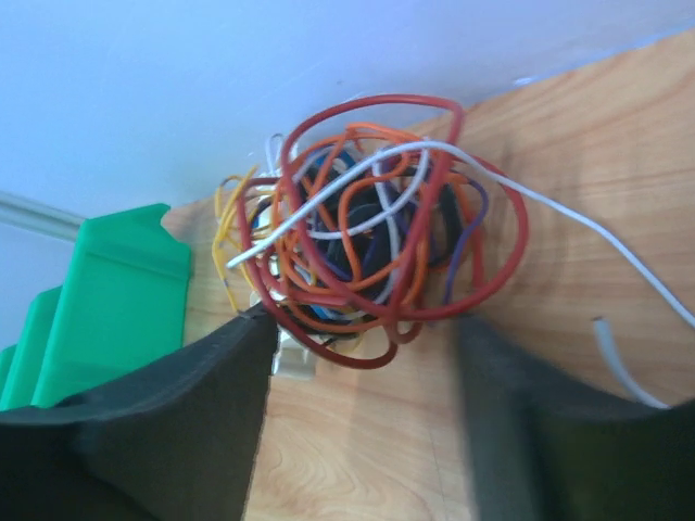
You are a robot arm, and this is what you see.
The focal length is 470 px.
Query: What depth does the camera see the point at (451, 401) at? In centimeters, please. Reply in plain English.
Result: The depth of the point at (451, 401) is 14.8 centimeters.
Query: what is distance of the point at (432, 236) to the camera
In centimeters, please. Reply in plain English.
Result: The estimated depth of the point at (432, 236) from the camera is 16.1 centimeters.
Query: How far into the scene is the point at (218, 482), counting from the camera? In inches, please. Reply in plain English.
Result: The distance between the lens and the point at (218, 482) is 3.8 inches.
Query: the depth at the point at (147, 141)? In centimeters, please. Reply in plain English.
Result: Along the camera's viewing axis, the point at (147, 141) is 29.8 centimeters out.
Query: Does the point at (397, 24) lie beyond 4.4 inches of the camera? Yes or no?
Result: Yes.
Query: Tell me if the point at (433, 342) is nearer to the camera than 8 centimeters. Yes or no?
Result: No.
